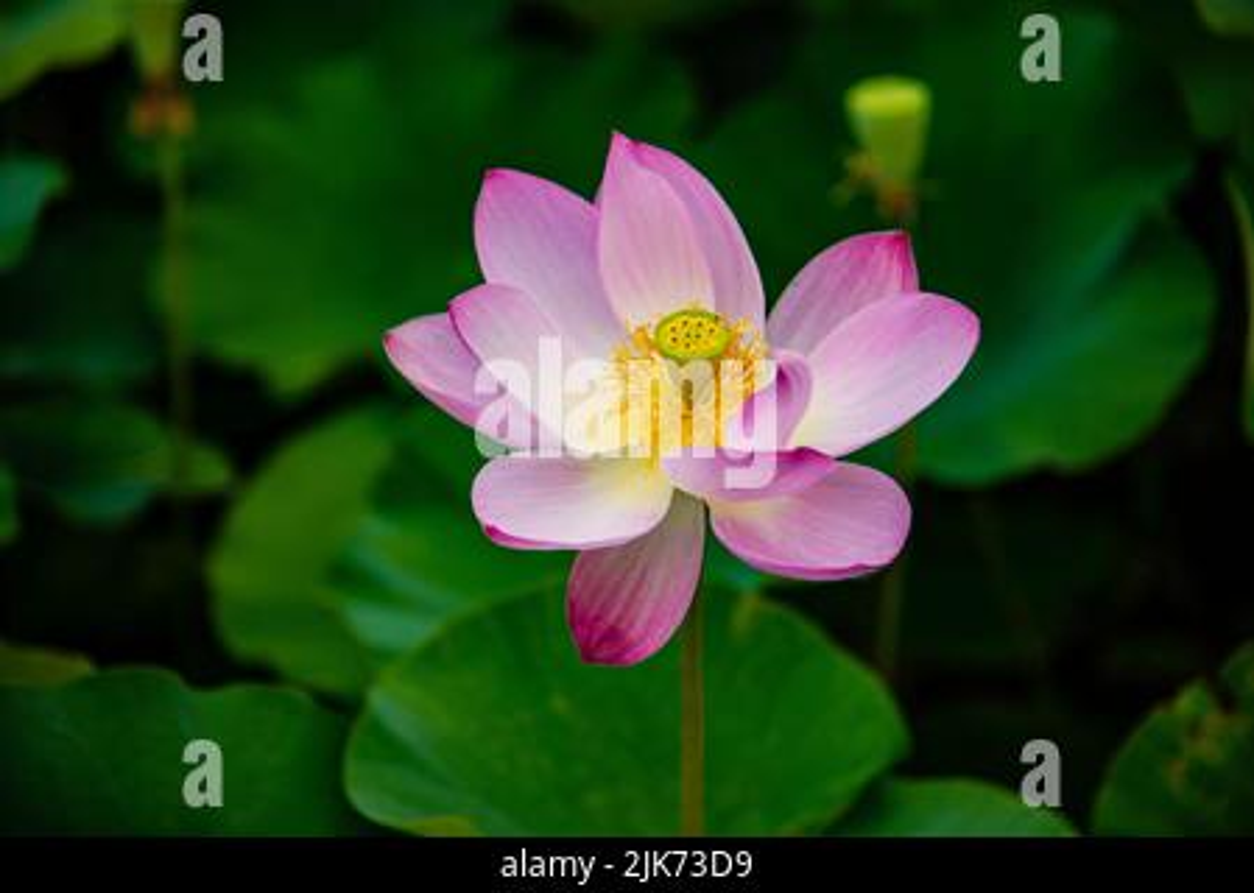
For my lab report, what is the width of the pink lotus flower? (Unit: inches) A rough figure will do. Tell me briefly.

Probably around 7 inches.

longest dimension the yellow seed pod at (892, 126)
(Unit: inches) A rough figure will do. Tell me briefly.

About 2 inches.

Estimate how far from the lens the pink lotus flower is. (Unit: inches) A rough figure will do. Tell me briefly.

35 inches or so.

